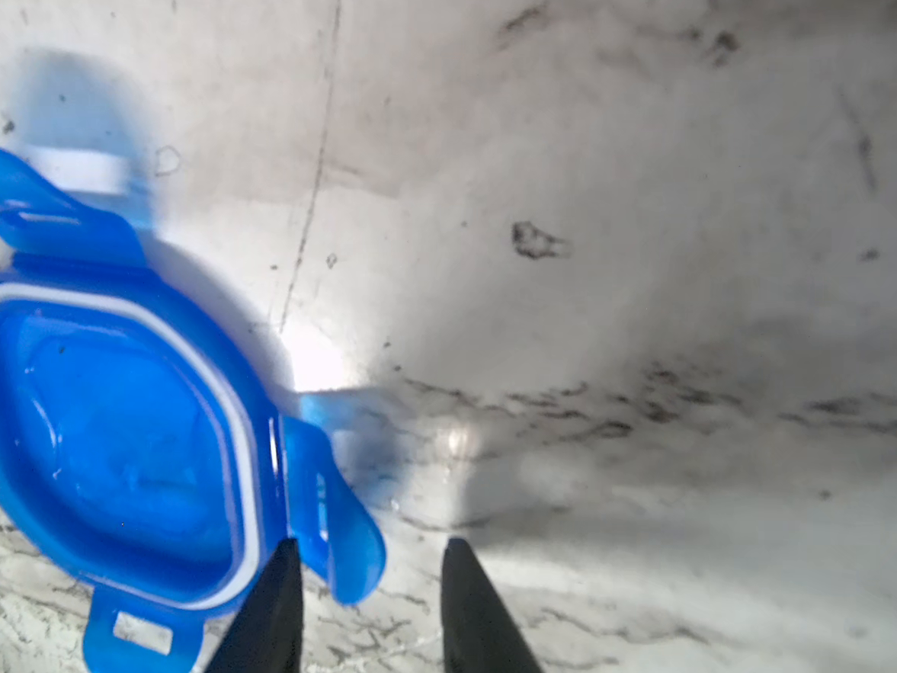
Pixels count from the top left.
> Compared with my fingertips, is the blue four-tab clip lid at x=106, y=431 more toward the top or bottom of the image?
top
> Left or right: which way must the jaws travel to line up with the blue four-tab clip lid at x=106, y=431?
left
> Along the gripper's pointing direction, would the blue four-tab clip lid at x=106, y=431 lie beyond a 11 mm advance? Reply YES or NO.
YES
